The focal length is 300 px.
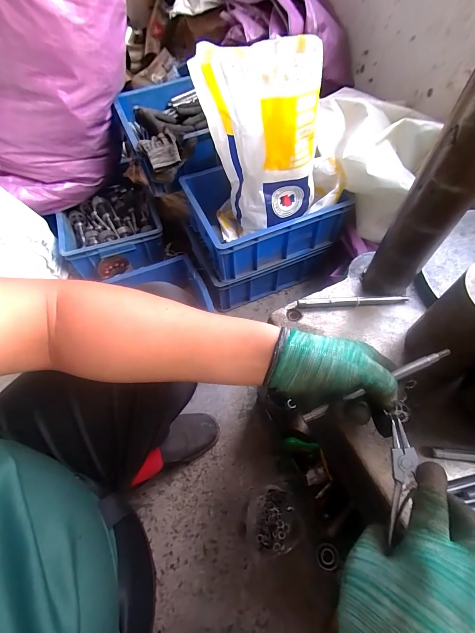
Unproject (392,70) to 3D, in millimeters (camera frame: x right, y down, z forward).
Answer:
(469, -737, 887)

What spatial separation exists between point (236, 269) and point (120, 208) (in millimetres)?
520

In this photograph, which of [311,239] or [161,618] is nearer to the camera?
[161,618]

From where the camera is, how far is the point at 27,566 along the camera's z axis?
0.229 meters

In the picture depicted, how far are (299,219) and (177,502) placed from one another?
732mm

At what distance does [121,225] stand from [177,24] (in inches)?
28.19

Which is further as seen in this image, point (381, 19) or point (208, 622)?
point (381, 19)

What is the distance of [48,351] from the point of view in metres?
0.324

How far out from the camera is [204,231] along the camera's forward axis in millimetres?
785

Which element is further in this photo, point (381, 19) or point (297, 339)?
point (381, 19)

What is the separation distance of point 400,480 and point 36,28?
99.1 centimetres

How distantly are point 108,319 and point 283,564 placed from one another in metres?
0.648

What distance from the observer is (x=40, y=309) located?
0.308 metres

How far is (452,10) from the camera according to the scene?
0.713 metres

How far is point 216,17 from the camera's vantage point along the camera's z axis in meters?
1.002

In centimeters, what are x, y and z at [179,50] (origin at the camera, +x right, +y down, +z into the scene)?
(-22.6, -107.3, 125.6)

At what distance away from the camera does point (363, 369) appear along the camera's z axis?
269 mm

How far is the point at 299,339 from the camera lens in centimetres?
29.6

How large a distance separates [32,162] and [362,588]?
1.092 meters

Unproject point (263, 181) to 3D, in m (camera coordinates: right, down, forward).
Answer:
(0.065, -0.319, 0.717)

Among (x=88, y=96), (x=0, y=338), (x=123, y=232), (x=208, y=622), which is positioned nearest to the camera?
(x=0, y=338)

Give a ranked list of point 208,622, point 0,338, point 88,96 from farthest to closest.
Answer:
1. point 88,96
2. point 208,622
3. point 0,338

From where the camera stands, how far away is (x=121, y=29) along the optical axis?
0.733 m
